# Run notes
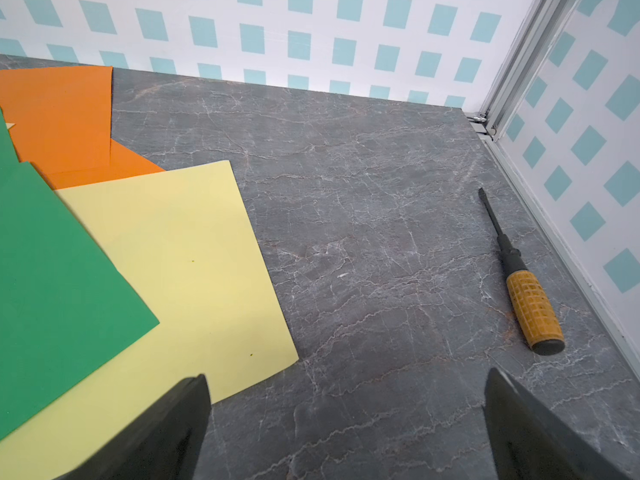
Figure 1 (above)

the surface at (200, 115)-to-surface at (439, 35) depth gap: 5.1 cm
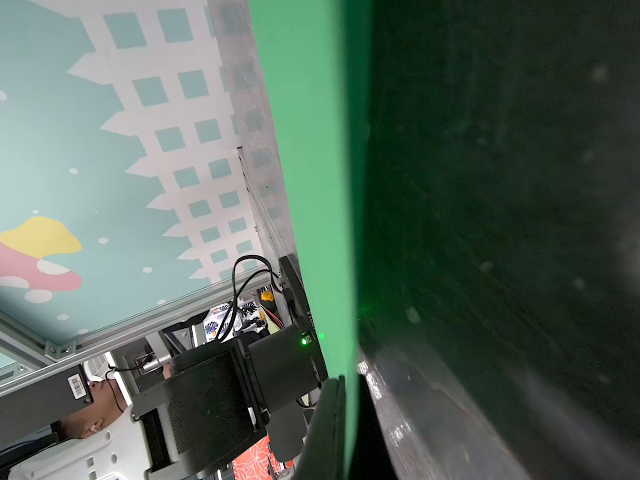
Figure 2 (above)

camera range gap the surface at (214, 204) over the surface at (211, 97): 10.7 cm
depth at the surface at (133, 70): 35.4 cm
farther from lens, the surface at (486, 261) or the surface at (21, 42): the surface at (21, 42)
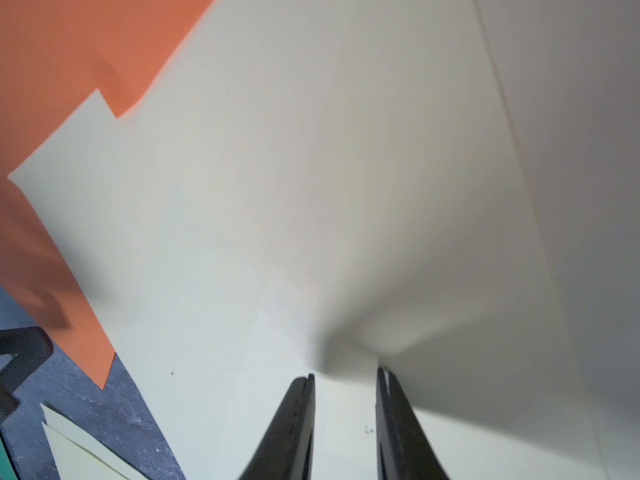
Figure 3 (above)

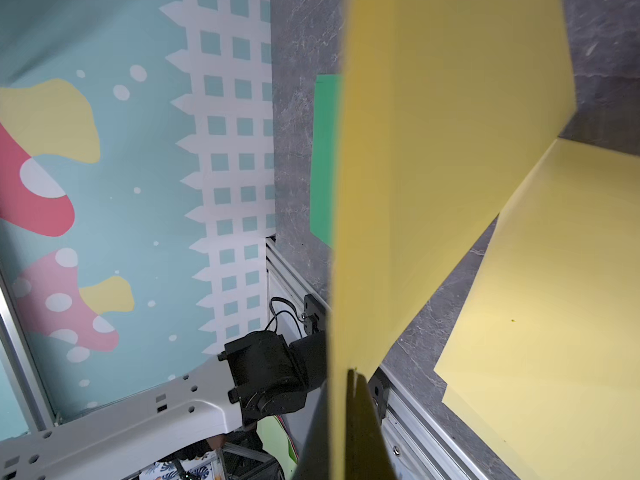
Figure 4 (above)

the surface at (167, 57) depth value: 47.2 cm
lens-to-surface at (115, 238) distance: 52.0 cm
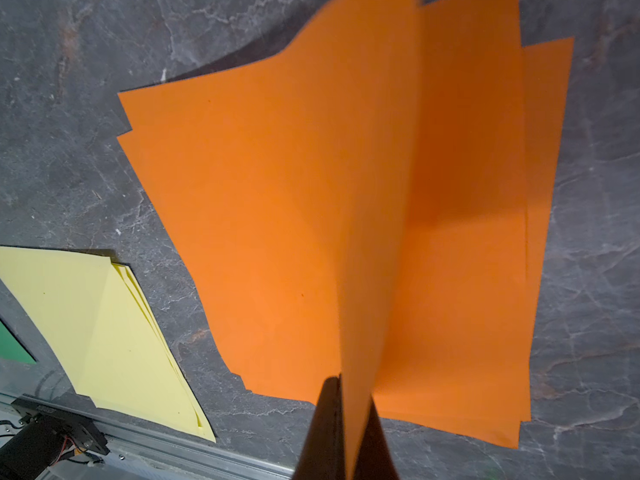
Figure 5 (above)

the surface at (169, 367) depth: 26.9 cm
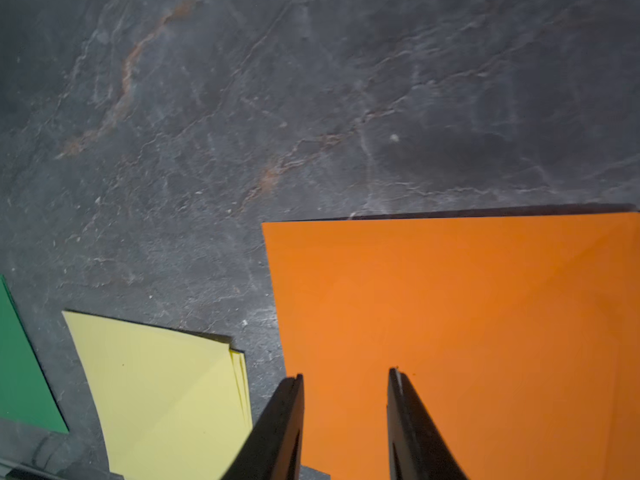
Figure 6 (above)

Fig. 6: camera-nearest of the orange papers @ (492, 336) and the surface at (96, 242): the orange papers @ (492, 336)
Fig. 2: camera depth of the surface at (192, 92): 39.3 cm
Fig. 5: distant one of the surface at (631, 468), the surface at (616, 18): the surface at (631, 468)
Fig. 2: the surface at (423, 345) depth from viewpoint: 9.8 cm
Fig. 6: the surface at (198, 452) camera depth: 28.6 cm
